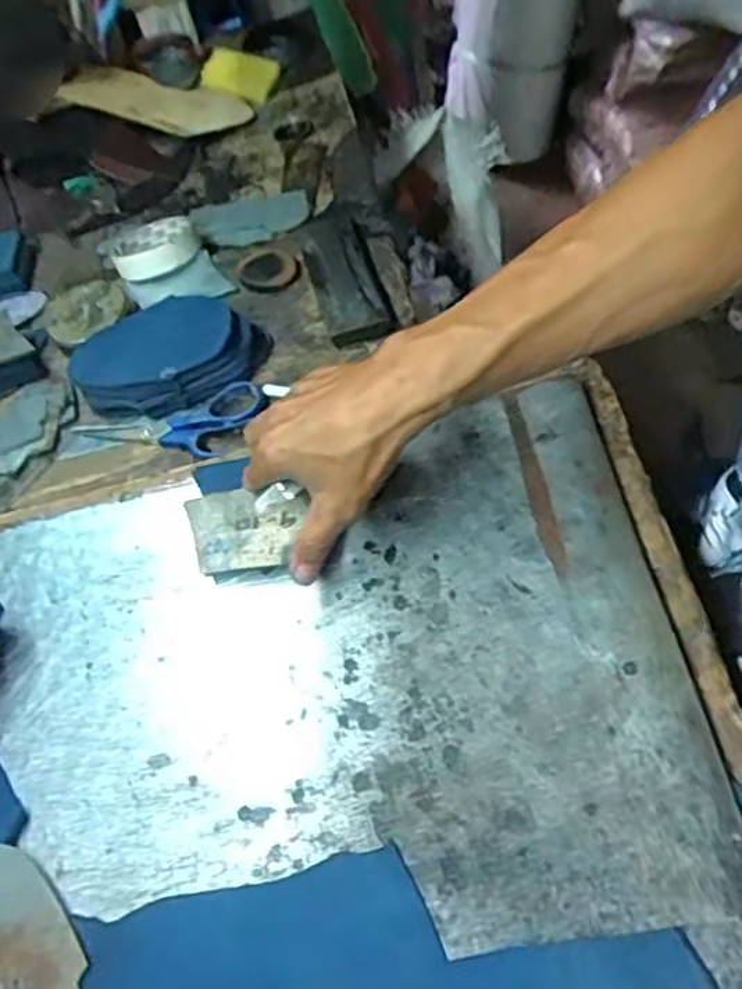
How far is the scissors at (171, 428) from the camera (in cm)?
63.4
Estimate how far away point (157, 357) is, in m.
0.634
